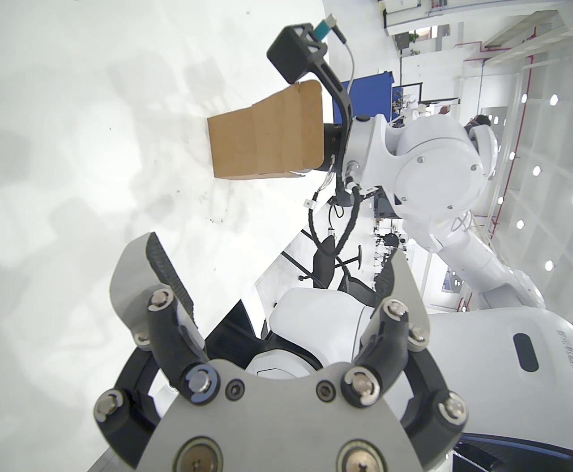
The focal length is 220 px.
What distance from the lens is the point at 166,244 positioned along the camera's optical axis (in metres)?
0.260

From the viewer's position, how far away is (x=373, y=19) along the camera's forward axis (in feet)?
12.956

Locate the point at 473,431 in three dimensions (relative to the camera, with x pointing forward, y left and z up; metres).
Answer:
(0.279, -0.290, -0.284)

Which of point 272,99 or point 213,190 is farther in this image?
point 213,190

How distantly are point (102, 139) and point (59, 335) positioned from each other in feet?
0.599

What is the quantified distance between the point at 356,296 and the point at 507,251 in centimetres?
679.7

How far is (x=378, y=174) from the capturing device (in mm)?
223

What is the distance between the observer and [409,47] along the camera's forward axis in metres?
5.243

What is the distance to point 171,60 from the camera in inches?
9.27

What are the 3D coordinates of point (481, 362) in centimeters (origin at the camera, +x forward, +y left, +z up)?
(32.0, -32.9, -19.6)

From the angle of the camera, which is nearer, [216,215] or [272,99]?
[272,99]

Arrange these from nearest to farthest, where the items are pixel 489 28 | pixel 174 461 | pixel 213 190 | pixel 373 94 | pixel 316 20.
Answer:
pixel 174 461 < pixel 213 190 < pixel 316 20 < pixel 373 94 < pixel 489 28

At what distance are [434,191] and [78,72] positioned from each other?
0.340 meters

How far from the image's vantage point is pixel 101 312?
0.205 m

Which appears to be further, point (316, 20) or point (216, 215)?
point (316, 20)

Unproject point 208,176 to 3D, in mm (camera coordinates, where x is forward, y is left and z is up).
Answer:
(305, 100, 93)

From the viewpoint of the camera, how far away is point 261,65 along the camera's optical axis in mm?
378

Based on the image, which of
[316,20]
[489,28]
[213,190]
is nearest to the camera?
[213,190]

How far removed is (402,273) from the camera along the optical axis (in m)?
0.104

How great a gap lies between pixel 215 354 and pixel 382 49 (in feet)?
22.101

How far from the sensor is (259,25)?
1.175ft

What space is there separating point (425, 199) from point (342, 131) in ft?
0.359

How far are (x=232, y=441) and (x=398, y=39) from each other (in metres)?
8.058
